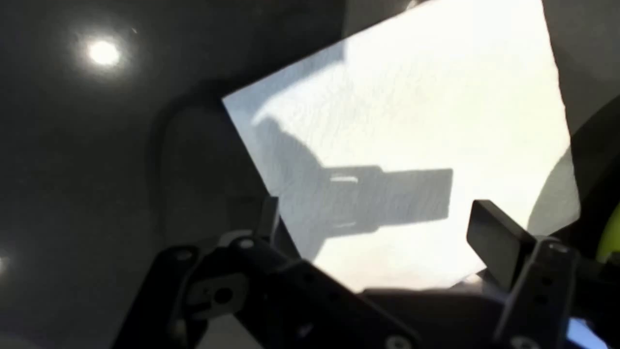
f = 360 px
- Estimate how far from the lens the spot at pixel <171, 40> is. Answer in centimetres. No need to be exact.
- 15 centimetres
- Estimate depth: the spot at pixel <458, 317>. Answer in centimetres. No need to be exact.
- 9 centimetres
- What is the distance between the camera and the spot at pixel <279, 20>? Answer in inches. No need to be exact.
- 6 inches
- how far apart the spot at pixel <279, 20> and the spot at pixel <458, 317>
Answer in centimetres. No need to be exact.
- 13 centimetres
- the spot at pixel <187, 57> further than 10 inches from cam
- no
